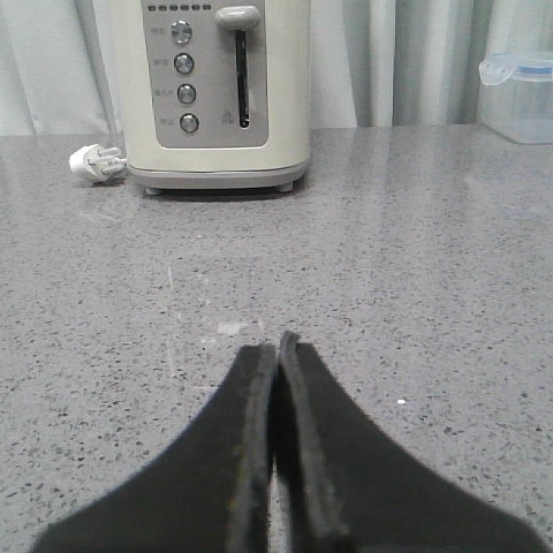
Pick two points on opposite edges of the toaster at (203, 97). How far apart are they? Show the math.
Physical size: about 14.2 cm
Opposite edges: (120, 97), (310, 97)
Apparent size = 310 - 120 = 190 px
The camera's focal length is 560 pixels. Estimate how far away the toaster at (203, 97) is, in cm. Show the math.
Distance from the camera = focal length * physical size / apparent size = 560 * 14.2 / 190 = 41.9 cm
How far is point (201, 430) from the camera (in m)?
0.084
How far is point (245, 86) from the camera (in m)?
0.406
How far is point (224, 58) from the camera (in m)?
0.396
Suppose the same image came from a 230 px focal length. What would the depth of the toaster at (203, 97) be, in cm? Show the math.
Distance from the camera = focal length * physical size / apparent size = 230 * 14.2 / 190 = 17.2 cm
